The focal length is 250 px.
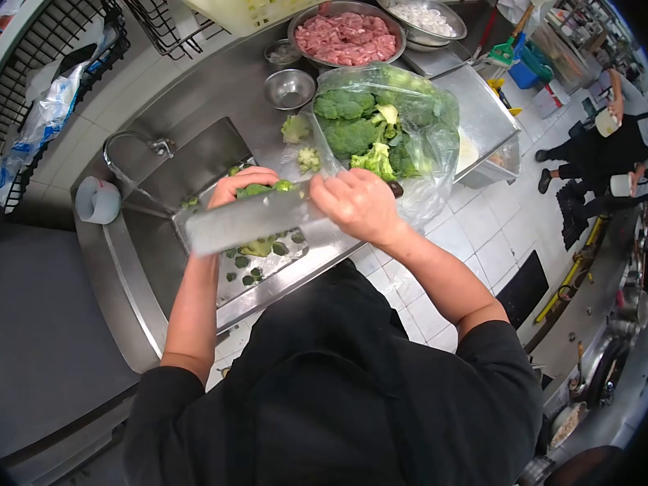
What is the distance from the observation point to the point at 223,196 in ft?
1.06

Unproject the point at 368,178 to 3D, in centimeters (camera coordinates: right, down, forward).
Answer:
(6.1, -8.6, 32.5)

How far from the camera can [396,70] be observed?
477 millimetres

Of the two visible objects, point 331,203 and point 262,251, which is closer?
point 331,203

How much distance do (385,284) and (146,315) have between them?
4.200ft

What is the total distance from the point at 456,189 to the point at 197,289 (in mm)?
1619

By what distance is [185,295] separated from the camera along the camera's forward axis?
345mm

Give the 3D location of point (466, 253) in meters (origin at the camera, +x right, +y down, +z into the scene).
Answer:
(0.933, 0.075, 1.431)

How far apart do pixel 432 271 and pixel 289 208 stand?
0.756ft

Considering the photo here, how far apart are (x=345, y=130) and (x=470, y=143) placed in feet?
1.34

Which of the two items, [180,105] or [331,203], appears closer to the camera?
[331,203]

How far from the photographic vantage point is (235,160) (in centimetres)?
99.8

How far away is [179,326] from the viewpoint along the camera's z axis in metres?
0.34

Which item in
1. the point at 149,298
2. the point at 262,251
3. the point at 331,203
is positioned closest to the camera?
the point at 331,203

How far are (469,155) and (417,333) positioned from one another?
1170 mm

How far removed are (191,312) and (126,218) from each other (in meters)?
0.61

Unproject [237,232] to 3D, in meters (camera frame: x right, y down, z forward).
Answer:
(-0.095, -0.011, 0.262)

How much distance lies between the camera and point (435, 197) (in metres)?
0.49

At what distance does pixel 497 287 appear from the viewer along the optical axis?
1.43m

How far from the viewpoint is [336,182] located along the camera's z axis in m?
0.32

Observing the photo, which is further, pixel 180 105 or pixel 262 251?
pixel 180 105

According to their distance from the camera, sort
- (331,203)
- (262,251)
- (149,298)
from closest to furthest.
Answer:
(331,203)
(262,251)
(149,298)

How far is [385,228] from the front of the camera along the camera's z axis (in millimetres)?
333
